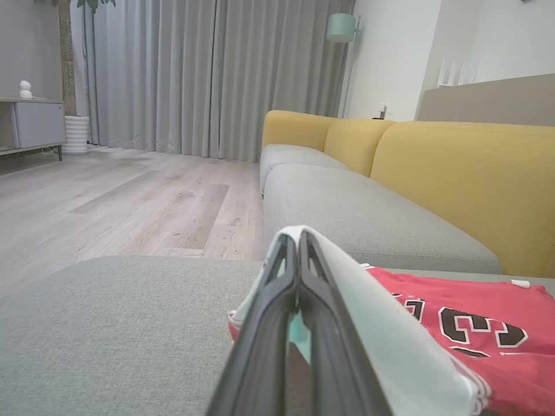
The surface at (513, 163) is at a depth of 0.723 meters.
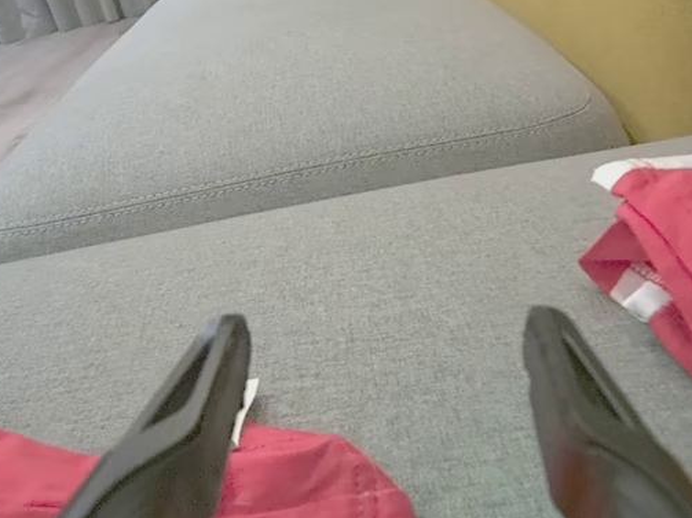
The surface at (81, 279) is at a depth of 0.329 meters.
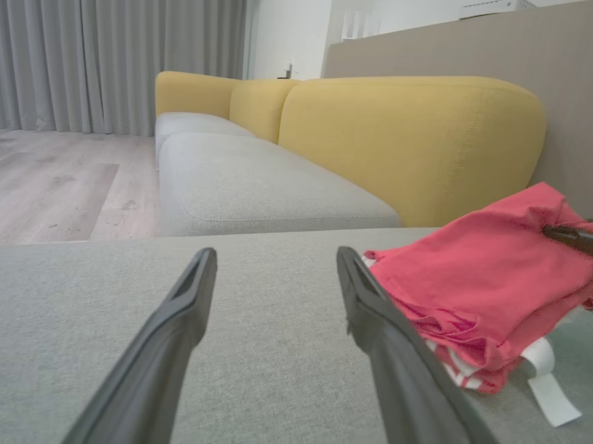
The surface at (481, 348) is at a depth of 0.237 meters.
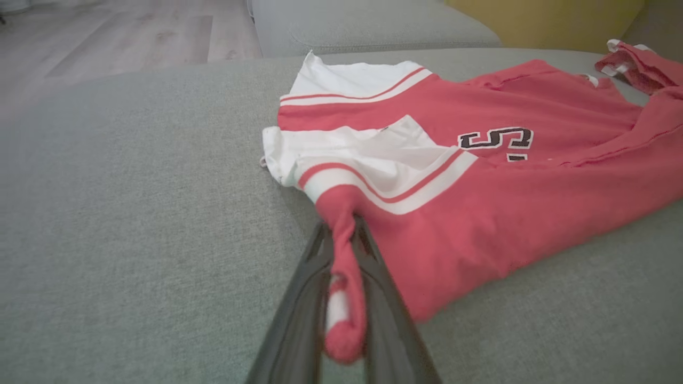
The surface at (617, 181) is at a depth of 0.176 meters.
